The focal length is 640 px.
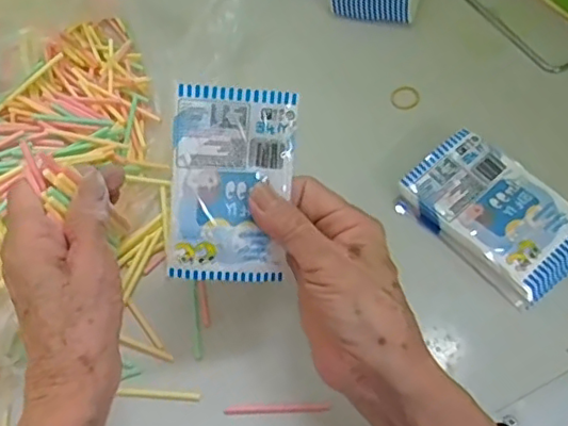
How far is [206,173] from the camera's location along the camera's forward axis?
13.05 inches

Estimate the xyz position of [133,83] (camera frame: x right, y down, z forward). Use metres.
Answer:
(-0.117, -0.101, 0.486)

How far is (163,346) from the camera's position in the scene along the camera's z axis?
1.310 feet

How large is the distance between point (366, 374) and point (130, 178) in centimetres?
22.4

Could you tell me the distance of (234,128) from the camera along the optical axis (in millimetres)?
333

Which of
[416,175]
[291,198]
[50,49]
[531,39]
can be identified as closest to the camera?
[291,198]

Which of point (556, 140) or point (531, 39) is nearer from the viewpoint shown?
point (556, 140)

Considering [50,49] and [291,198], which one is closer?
[291,198]

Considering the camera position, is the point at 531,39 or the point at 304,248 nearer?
the point at 304,248

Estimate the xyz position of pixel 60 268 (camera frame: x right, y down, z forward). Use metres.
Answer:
(-0.109, 0.027, 0.305)

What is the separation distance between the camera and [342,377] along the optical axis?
32.5 centimetres

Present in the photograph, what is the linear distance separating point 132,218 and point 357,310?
0.20 meters

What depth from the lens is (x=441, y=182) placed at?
0.43 meters

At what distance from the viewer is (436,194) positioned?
432 millimetres

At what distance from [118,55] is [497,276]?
0.33 metres

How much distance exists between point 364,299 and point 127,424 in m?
0.17

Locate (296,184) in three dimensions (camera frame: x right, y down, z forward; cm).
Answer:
(0.7, -1.6, 35.1)

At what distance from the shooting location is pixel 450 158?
439 millimetres

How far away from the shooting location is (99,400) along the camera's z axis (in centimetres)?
28.9

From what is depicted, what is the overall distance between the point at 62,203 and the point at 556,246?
0.30m

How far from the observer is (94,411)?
28.7 cm

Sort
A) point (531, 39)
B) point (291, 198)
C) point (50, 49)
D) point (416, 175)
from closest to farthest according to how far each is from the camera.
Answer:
point (291, 198), point (416, 175), point (50, 49), point (531, 39)

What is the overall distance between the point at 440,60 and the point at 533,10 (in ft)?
0.32
